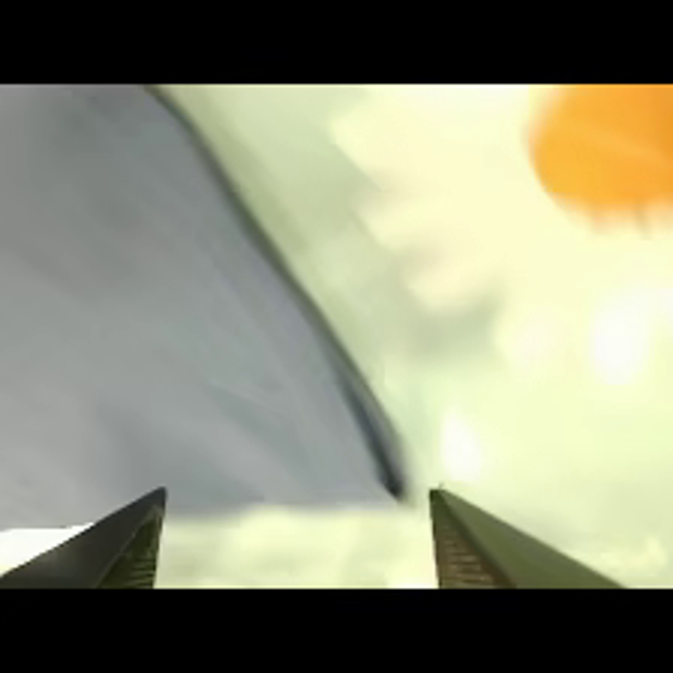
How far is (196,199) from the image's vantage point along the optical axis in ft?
0.67

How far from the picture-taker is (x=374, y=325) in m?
0.20

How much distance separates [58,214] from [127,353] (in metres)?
0.06

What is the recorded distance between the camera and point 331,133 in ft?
0.57

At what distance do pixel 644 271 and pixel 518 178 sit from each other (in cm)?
3.6

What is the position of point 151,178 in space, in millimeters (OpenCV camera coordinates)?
(-42, -59, 207)

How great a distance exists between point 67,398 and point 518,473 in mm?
190

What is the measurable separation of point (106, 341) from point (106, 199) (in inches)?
2.45

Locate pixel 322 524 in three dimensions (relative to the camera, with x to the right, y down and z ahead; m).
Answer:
(0.012, 0.059, 0.272)

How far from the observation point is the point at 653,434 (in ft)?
0.60

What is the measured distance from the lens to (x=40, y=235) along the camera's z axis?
0.24 m

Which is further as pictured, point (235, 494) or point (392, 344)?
point (235, 494)

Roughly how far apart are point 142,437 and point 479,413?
0.15 m

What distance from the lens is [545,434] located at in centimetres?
19.8

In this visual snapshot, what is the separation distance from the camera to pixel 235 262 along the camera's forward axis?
0.21 metres

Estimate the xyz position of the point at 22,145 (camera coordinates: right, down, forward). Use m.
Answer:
(-0.086, -0.073, 0.221)

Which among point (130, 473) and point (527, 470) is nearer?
point (527, 470)

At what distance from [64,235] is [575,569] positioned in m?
0.19

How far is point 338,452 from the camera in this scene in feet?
0.80

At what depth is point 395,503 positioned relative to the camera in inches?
9.63

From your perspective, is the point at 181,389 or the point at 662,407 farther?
the point at 181,389
